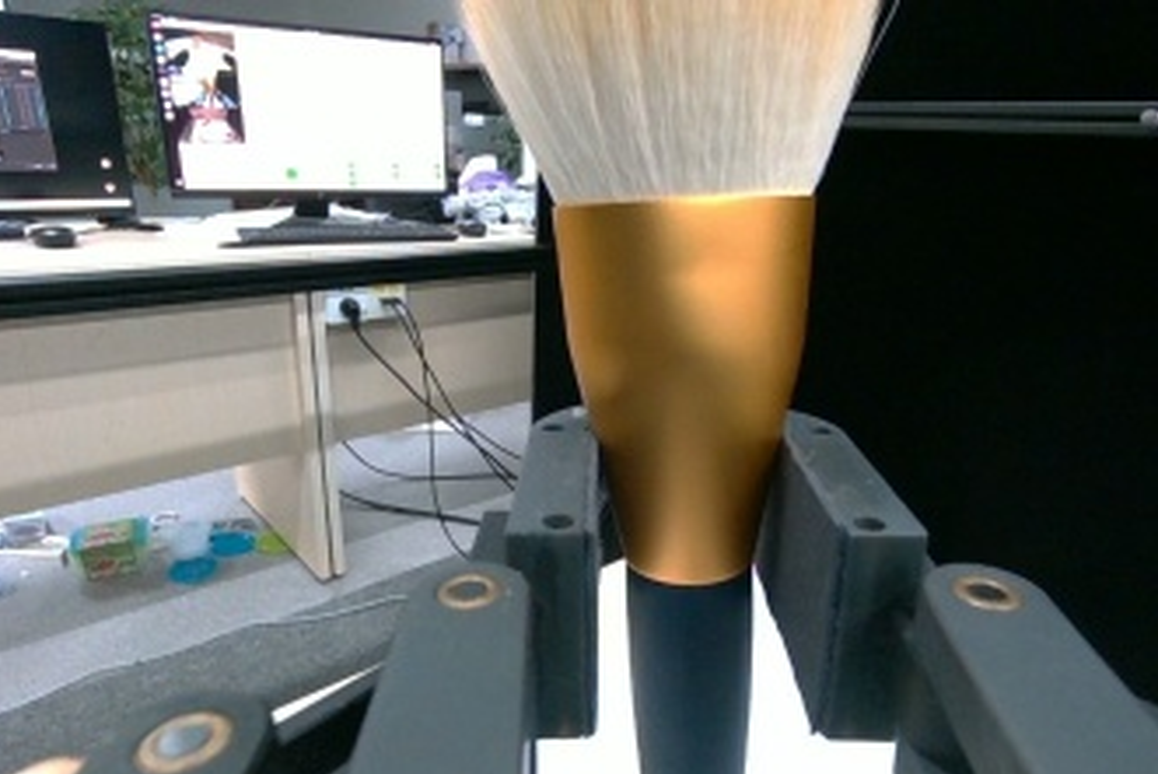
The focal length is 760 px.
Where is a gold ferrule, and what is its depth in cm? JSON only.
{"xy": [683, 267], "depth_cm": 8.5}
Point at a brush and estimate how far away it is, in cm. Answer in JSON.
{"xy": [676, 96], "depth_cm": 7.8}
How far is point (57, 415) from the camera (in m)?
1.314
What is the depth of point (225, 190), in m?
1.666
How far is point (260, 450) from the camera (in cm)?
157.7
